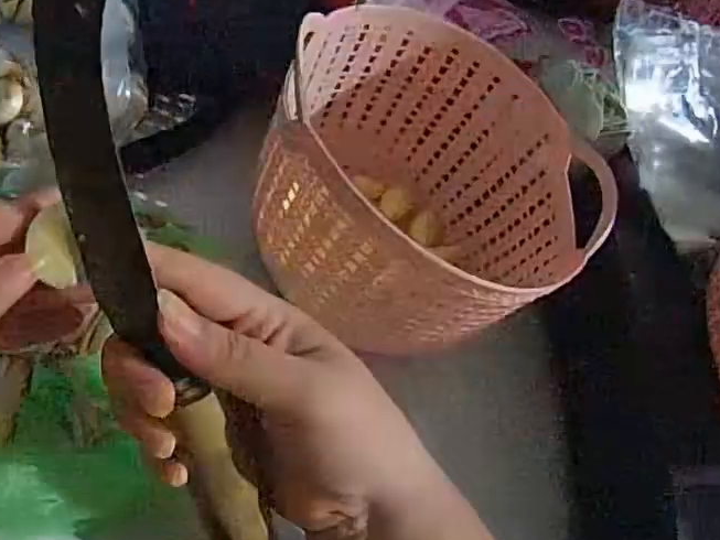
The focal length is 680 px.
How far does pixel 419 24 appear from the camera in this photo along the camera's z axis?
0.387m

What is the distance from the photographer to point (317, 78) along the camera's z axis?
39.9 cm

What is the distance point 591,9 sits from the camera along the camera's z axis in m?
0.480

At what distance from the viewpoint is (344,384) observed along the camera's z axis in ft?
0.783

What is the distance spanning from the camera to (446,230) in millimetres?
468

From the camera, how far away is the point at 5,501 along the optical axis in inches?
9.45

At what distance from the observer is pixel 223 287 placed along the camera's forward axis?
0.787 feet

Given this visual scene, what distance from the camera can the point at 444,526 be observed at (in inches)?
10.12

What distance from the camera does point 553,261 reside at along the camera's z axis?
38.1 cm
